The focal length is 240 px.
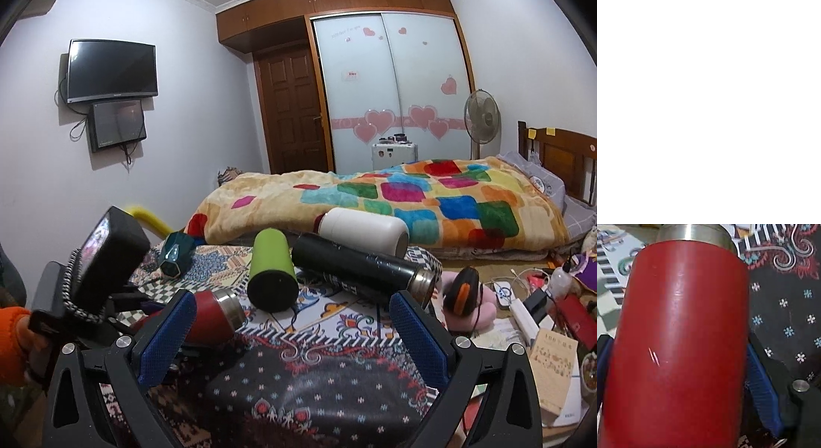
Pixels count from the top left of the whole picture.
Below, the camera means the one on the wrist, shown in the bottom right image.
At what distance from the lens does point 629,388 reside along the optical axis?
81 millimetres

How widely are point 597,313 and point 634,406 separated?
0.105 metres

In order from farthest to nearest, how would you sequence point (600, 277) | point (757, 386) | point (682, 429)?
point (600, 277)
point (757, 386)
point (682, 429)

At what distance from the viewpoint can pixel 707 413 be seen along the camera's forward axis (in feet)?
0.267

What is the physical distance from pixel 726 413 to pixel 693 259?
0.061 meters

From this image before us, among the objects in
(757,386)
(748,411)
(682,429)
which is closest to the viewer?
(682,429)

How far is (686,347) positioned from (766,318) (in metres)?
0.086

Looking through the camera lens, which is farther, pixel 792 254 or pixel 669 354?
pixel 792 254

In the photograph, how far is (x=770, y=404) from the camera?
82 mm

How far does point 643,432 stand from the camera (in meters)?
0.075

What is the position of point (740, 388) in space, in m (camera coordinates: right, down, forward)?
(0.013, 0.022, 0.096)

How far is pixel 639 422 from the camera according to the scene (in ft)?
0.250

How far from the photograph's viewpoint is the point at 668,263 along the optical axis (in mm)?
91

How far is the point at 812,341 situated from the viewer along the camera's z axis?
0.151 m

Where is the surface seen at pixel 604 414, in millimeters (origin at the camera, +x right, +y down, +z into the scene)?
(-39, 33, 84)

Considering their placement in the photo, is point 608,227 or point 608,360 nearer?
point 608,360

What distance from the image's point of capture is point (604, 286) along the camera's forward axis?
0.540 ft

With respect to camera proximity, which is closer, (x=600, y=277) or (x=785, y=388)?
(x=785, y=388)

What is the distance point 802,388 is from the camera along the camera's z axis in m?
0.082

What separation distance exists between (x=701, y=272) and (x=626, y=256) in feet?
0.353

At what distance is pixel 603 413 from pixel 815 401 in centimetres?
7.8

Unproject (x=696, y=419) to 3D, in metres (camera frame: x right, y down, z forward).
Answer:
(-0.003, 0.029, 0.079)

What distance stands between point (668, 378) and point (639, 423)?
0.74 inches
